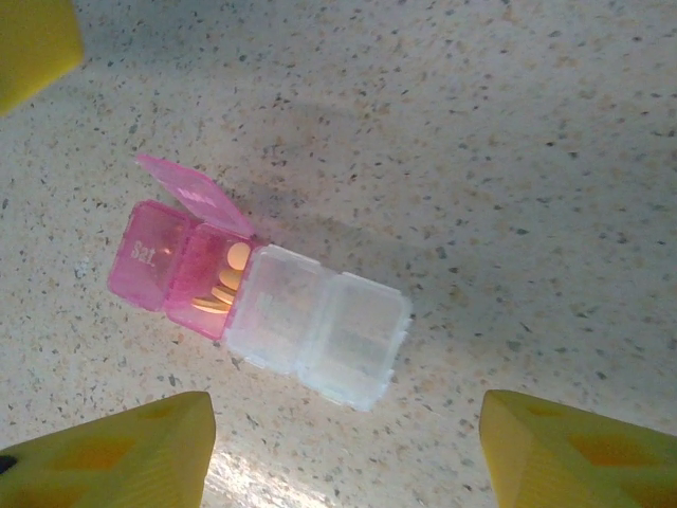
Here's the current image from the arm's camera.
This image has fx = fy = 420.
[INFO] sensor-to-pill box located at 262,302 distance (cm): 14.3
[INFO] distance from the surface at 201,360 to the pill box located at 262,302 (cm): 5.2
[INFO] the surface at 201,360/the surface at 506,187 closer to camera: surface at 506,187
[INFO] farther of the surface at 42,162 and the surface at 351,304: surface at 42,162
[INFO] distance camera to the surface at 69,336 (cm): 19.4
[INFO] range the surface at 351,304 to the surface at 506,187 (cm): 6.9
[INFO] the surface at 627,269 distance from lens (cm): 13.3
